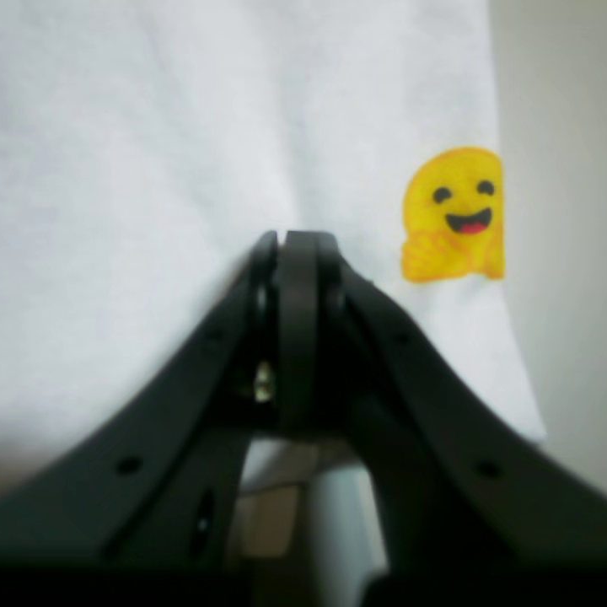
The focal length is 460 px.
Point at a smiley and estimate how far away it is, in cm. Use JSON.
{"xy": [455, 214], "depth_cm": 13.5}
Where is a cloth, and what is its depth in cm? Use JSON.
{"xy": [20, 169], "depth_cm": 11.4}
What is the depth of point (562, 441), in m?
0.136
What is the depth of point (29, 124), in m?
0.115
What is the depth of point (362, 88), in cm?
13.2
